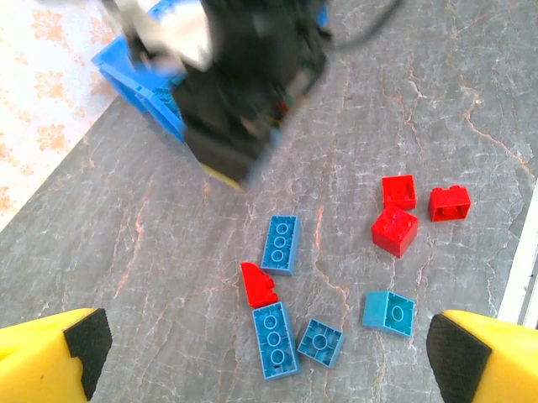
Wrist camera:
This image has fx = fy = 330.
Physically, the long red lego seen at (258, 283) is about 0.044m in length.
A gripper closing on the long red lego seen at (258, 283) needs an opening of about 0.030m.
